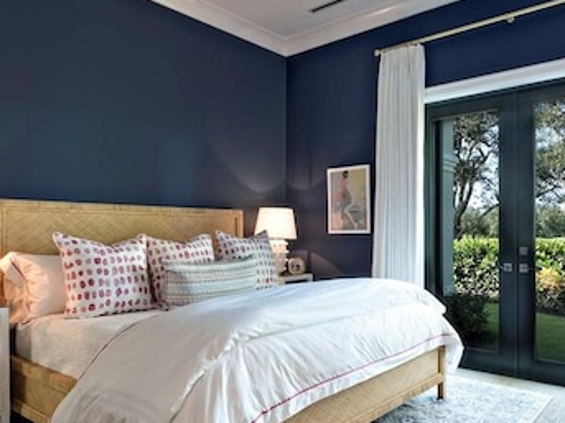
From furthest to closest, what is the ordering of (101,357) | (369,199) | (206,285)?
(369,199)
(206,285)
(101,357)

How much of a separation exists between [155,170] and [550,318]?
3.43 meters

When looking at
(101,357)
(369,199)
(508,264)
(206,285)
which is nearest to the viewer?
(101,357)

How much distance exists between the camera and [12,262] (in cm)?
314

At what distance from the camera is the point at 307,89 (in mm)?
5072

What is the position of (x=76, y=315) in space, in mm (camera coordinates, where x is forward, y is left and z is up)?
(2842, 1142, -589)

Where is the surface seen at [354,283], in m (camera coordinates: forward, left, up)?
(2.87, -0.46, -0.44)

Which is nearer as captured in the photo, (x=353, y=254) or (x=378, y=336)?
(x=378, y=336)

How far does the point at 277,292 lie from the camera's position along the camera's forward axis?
2623mm

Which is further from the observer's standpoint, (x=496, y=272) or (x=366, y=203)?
(x=366, y=203)

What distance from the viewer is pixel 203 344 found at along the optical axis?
1.89m

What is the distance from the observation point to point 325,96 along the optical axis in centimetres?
490

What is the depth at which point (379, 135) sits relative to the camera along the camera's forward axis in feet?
14.1

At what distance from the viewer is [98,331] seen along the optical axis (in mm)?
2476

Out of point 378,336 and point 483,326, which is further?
point 483,326

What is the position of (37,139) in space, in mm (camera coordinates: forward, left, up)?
(3536, 1674, 501)

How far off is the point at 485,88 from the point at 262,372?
299cm

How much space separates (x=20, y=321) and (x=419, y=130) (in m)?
3.23

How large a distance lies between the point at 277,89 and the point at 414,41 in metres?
1.64

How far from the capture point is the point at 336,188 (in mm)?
4731

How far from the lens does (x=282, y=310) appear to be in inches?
86.9

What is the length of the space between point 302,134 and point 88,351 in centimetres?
327

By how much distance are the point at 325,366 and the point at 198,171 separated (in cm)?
268
